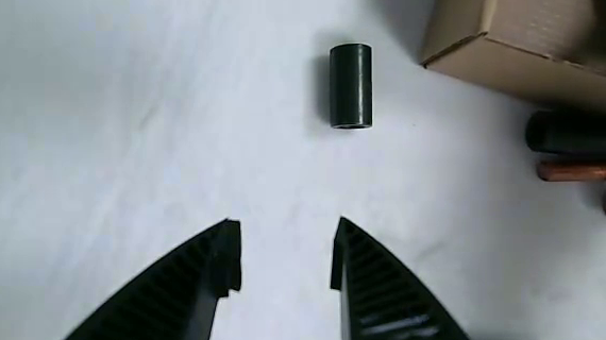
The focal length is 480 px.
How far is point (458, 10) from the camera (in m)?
0.205
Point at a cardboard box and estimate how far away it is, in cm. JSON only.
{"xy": [520, 7], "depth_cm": 24.7}
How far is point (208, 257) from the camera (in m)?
0.115
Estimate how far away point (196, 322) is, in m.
0.099
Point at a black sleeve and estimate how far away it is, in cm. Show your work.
Position in the image: (352, 85)
Edge pixels: (350, 44), (350, 128)
Size in the image = 128 − 44 = 84 px
Actual size ≈ 3.7 cm
Distance = focal length × actual size ÷ size in the image = 480 × 3.7 ÷ 84 = 21.1 cm
